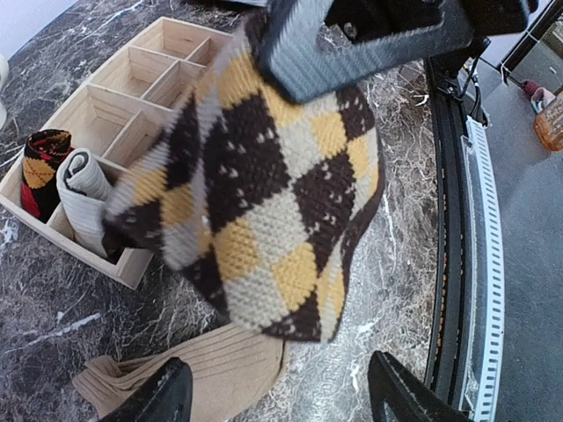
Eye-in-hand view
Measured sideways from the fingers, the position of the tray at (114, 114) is 18.2 centimeters to the left.
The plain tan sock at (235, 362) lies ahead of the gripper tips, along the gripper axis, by 8.2 centimeters.
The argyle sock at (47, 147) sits 19.8 centimeters from the camera.
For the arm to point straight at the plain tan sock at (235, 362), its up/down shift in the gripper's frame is 10.3 centimeters down.
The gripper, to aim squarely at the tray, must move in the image up.
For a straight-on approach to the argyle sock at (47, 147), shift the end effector 19.1 centimeters to the left and 5.6 centimeters up.
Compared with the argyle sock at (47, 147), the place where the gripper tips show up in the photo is lower.
